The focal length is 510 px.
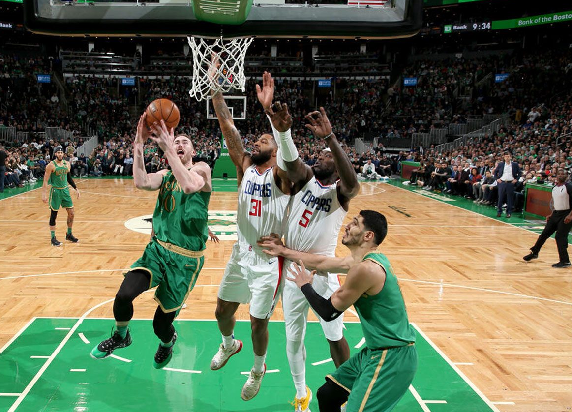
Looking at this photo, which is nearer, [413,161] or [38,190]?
[38,190]

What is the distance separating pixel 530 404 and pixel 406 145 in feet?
83.8

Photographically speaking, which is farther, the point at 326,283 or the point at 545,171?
the point at 545,171

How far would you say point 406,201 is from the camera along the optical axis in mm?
16748

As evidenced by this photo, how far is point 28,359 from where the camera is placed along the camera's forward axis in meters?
4.76

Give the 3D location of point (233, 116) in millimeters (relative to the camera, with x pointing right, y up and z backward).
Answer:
(-2109, 3612, -20603)

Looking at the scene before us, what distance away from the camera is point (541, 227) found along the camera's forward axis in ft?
40.0

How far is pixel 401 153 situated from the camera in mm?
26383

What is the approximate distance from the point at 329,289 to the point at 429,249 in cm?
609

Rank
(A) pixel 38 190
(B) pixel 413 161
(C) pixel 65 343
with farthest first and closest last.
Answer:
(B) pixel 413 161 > (A) pixel 38 190 > (C) pixel 65 343

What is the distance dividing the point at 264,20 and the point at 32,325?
417cm

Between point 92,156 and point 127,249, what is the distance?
16854 mm

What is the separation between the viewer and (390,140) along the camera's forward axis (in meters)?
29.0

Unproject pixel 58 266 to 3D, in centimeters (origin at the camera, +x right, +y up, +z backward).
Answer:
(-355, -95, -795)

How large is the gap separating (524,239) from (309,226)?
8.46 meters

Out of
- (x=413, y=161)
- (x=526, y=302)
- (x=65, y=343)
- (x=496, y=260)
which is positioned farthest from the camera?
(x=413, y=161)

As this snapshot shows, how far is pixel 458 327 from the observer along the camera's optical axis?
588 cm

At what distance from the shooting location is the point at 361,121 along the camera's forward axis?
102 feet

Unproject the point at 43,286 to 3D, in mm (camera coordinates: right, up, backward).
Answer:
(-3305, -1094, -6933)

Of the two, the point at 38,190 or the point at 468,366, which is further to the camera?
the point at 38,190

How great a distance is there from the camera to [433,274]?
26.4ft

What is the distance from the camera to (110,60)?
33.8m

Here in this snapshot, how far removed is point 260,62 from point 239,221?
3191cm
